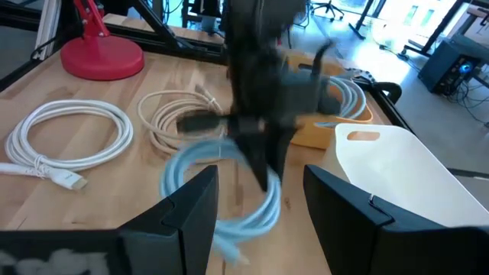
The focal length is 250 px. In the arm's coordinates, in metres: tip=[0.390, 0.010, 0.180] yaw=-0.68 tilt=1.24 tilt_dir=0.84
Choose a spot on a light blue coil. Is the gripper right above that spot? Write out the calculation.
Light blue coil: at (237, 230)
Spot straight below the gripper: below the image
Error right in the image: about 0.001 m
Error up in the image: about 0.040 m
Image right, in the arm's axes = (cos(yaw), sin(yaw)) = (cos(-0.68), sin(-0.68)) = (0.778, -0.629)
Image up, in the arm's axes = (-sin(yaw), cos(yaw)) = (0.629, 0.778)
Move = error right * image right + error up * image up = 0.001 * (0.778, -0.629) + 0.040 * (0.629, 0.778) = (0.026, 0.030) m
New position = tip + move = (0.390, 0.010) + (0.026, 0.030) = (0.416, 0.040) m
Length of the move = sqrt(0.026^2 + 0.030^2) = 0.040 m
Lined up (within 0.02 m)? 0.040 >= 0.02, so no
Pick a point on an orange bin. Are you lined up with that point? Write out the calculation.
Orange bin: at (313, 136)
Spot straight below the gripper: below the image
Error right in the image: about 0.130 m
Error up in the image: about 0.248 m
Image right, in the arm's axes = (cos(yaw), sin(yaw)) = (cos(-0.68), sin(-0.68)) = (0.778, -0.629)
Image up, in the arm's axes = (-sin(yaw), cos(yaw)) = (0.629, 0.778)
Move = error right * image right + error up * image up = 0.130 * (0.778, -0.629) + 0.248 * (0.629, 0.778) = (0.257, 0.111) m
New position = tip + move = (0.390, 0.010) + (0.257, 0.111) = (0.647, 0.121) m
Length of the move = sqrt(0.257^2 + 0.111^2) = 0.280 m
Lined up (within 0.02 m)? 0.280 >= 0.02, so no
